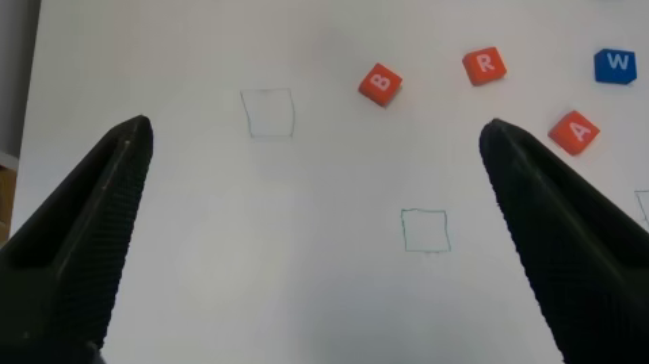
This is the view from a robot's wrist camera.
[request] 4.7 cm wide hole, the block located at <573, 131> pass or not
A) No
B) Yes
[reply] B) Yes
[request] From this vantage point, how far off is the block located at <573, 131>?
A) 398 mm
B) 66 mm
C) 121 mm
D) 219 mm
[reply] A) 398 mm
